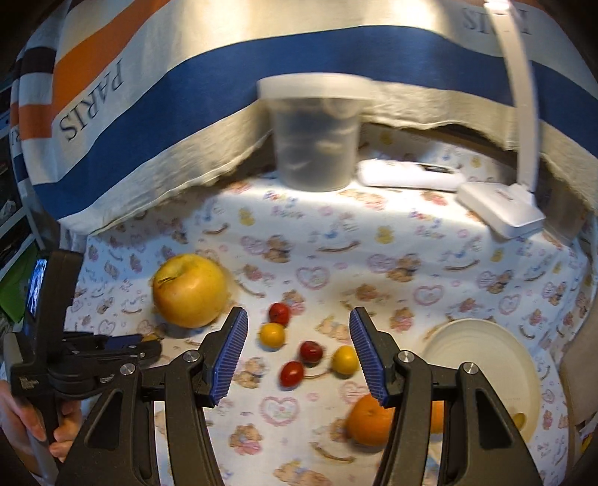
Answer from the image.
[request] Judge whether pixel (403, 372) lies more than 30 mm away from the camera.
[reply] yes
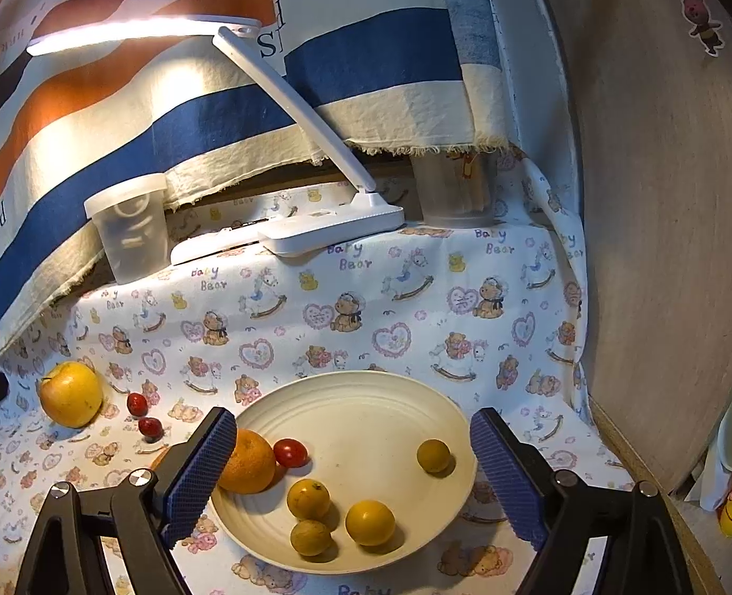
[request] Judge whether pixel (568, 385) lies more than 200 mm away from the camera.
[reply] yes
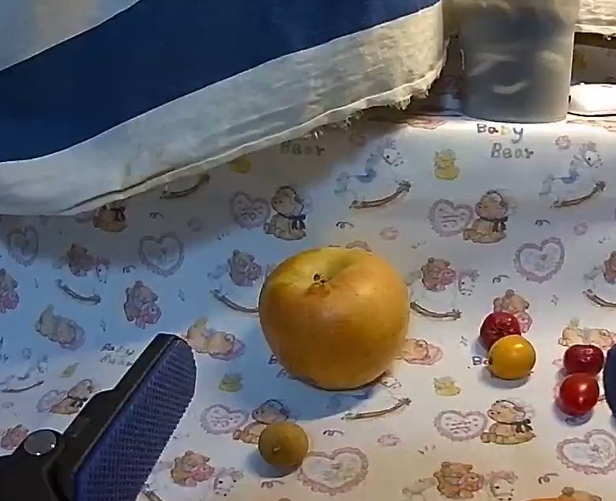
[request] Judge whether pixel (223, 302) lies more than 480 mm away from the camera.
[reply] no
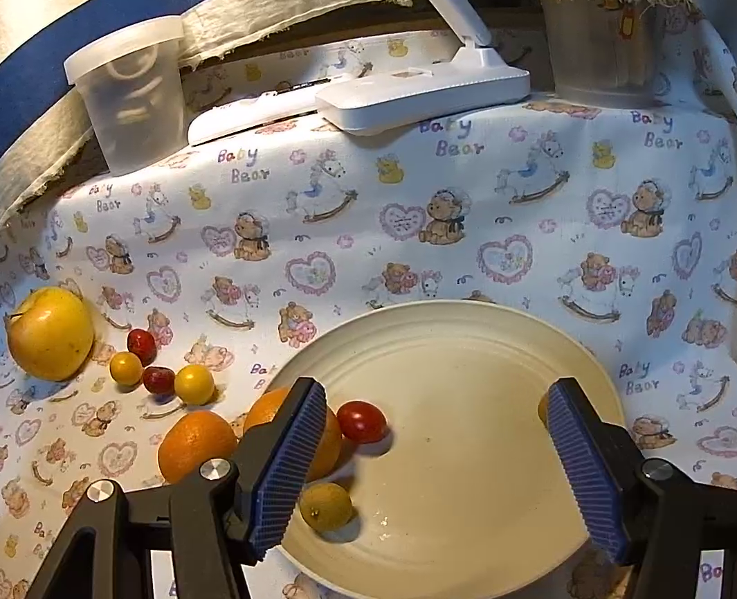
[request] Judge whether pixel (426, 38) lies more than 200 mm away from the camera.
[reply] yes
